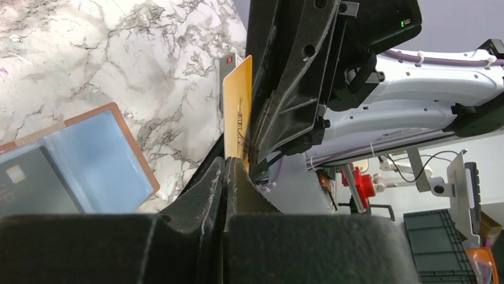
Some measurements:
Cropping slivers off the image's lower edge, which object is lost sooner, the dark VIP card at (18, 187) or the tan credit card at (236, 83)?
the dark VIP card
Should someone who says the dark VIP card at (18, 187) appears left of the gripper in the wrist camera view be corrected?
no
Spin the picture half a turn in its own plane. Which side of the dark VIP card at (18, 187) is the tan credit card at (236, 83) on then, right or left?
left
